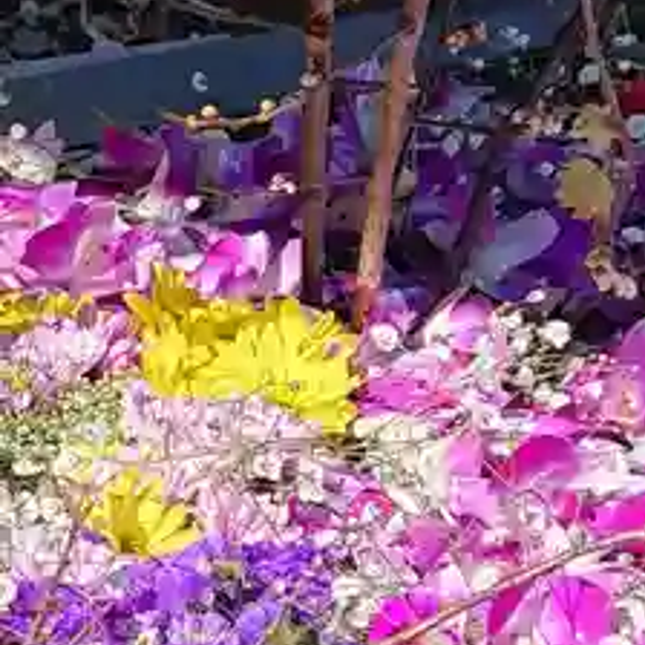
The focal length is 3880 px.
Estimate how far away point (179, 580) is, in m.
0.901
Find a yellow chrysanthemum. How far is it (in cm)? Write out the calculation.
Location: (246, 352)
Opposite edges: (133, 318), (352, 381)
Apparent size = √((352 - 133)² + (381 - 318)²) = 228 px
Real size ≈ 6.0 cm
Distance = focal length × real size / apparent size = 3880 × 6.0 / 228 = 102.1 cm
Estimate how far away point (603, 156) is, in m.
1.169
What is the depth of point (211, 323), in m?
1.044
